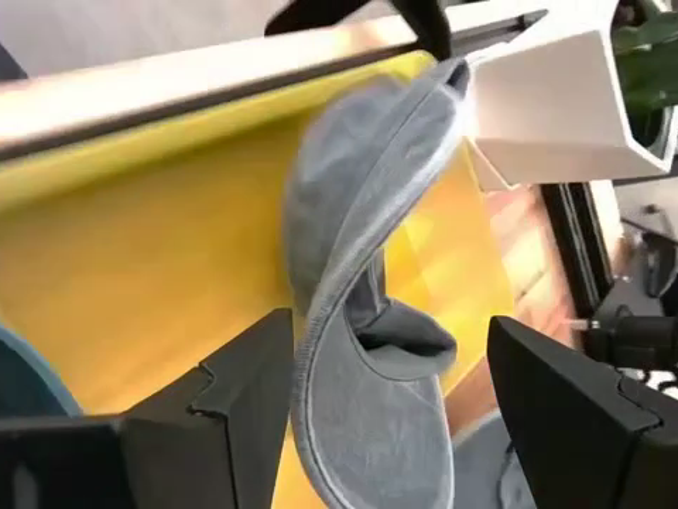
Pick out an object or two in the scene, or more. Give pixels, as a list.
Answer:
- grey hat (366, 283)

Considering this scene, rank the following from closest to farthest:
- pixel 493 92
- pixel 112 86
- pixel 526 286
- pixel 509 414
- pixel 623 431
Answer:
pixel 623 431 < pixel 509 414 < pixel 112 86 < pixel 493 92 < pixel 526 286

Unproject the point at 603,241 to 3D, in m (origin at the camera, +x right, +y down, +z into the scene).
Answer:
(0.321, -0.016, 0.531)

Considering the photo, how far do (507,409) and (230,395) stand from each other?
0.06 meters

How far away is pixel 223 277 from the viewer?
0.25 meters

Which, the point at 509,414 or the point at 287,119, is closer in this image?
the point at 509,414

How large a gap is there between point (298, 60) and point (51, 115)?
0.13 meters

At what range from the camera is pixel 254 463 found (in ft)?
0.25

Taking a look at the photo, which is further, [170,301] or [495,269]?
[495,269]

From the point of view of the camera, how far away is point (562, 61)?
0.30 meters

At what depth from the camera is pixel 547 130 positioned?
320 millimetres

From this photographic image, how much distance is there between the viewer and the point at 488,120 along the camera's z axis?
1.172ft

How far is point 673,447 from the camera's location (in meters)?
0.05

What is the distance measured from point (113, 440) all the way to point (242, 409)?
32 mm

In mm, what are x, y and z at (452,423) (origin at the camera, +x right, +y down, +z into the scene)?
(94, 138, 367)

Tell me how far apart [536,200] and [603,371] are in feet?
1.46

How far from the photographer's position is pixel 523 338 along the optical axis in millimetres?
90

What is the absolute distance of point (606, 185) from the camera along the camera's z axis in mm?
586
